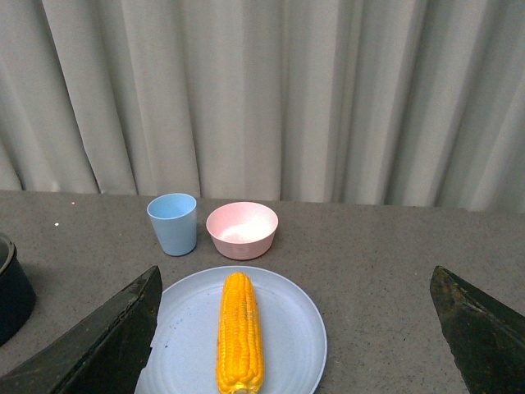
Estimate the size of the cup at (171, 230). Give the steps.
Physical size ≈ 10.5 cm
Opposite edges: (171, 194), (171, 255)
Size in the image = 255 − 194 = 61 px
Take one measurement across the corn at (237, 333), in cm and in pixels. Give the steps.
Physical size ≈ 4.6 cm
Opposite edges: (218, 333), (260, 333)
Size in the image = 260 − 218 = 42 px
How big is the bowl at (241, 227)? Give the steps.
Physical size ≈ 11.4 cm
Opposite edges: (208, 231), (275, 231)
Size in the image = 275 − 208 = 67 px
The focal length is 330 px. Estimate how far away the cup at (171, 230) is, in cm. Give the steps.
Distance = focal length × physical size / size in the image = 330 × 10.5 / 61 = 56.8 cm
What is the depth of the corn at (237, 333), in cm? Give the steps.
Distance = focal length × physical size / size in the image = 330 × 4.6 / 42 = 36.1 cm
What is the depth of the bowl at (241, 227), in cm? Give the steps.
Distance = focal length × physical size / size in the image = 330 × 11.4 / 67 = 56.1 cm
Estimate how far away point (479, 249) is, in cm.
55.5
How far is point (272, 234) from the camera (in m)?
0.535
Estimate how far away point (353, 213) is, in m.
0.659
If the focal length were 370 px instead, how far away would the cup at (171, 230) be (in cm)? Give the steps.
Distance = focal length × physical size / size in the image = 370 × 10.5 / 61 = 63.7 cm
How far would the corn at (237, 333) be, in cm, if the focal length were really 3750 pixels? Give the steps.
Distance = focal length × physical size / size in the image = 3750 × 4.6 / 42 = 410.7 cm
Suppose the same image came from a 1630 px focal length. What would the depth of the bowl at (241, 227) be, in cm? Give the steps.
Distance = focal length × physical size / size in the image = 1630 × 11.4 / 67 = 277.3 cm
